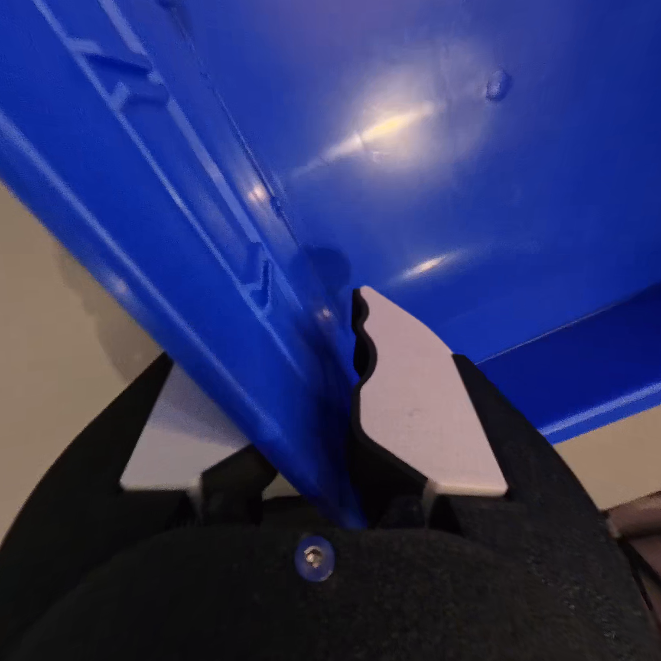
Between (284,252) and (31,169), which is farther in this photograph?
(284,252)

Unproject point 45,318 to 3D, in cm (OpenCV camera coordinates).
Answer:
(-12.7, -0.6, 15.1)

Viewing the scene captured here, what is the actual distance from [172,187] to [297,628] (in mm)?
72

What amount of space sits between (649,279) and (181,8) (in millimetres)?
248

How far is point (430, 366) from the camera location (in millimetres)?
92

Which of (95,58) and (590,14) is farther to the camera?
(590,14)

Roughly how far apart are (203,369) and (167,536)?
2.5 centimetres

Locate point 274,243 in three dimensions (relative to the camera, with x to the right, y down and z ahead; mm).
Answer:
(-19, -29, 114)

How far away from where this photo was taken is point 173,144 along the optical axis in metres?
0.07

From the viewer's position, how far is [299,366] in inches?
3.64

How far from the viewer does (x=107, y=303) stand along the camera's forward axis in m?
0.15

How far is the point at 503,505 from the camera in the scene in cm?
6.3

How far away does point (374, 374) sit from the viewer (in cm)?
8.8

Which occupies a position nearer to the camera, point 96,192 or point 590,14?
point 96,192

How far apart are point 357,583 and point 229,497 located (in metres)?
0.03

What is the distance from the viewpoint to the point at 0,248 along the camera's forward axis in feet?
0.43

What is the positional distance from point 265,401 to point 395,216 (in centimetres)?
11.4

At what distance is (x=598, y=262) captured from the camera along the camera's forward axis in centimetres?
18.3

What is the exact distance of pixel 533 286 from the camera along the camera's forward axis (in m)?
0.18

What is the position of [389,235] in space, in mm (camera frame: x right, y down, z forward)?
(27, -44, 157)

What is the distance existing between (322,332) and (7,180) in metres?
0.10
